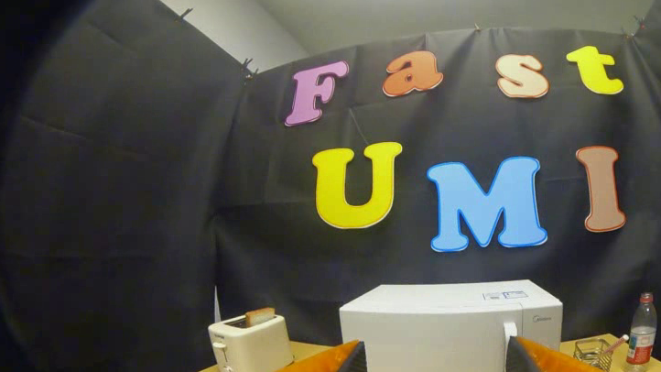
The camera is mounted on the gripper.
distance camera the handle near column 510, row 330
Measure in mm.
359 mm
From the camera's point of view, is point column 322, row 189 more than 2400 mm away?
no
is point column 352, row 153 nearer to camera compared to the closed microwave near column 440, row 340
no
